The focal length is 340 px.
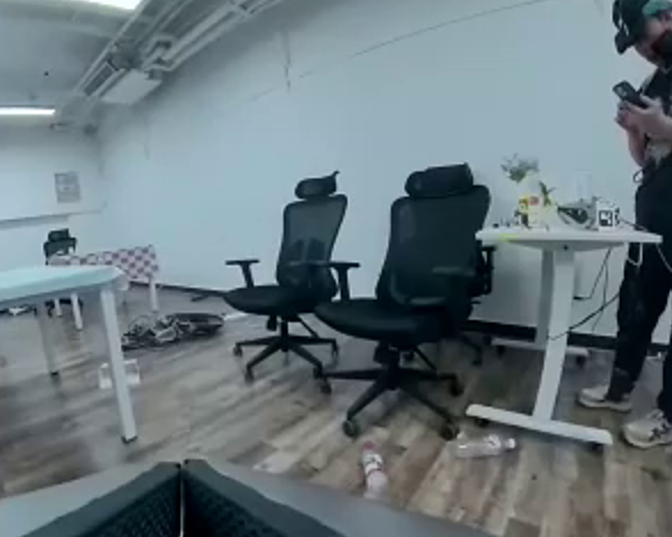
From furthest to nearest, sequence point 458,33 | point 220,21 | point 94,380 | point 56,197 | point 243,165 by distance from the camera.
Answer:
point 56,197 → point 243,165 → point 220,21 → point 458,33 → point 94,380

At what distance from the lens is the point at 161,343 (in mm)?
2268

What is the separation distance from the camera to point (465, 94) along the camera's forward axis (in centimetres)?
236.8

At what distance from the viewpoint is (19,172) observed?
3.687 m

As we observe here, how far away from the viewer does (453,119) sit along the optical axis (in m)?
2.440

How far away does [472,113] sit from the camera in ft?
7.794

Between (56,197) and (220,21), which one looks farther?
(56,197)

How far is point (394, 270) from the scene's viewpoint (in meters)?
1.801

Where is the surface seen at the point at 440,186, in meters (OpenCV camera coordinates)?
(0.517, -0.395, 1.797)

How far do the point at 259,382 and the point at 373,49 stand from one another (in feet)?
8.336

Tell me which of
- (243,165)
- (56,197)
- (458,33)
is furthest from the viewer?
(56,197)

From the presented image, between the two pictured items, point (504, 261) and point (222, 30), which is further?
point (222, 30)

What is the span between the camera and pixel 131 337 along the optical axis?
220.6 centimetres

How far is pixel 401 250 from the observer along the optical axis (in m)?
1.823

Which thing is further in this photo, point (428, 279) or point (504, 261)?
point (504, 261)

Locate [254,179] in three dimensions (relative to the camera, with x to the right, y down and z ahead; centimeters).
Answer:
(-75.7, -89.4, 336.6)

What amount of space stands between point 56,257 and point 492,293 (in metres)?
3.952

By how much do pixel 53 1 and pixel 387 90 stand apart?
310.7 centimetres

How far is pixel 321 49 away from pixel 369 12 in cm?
49.6

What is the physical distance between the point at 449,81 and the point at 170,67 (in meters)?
2.756

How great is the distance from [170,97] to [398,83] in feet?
9.427

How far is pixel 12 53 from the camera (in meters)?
2.442

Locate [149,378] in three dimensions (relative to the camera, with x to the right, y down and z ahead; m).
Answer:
(-1.033, 0.648, 1.735)
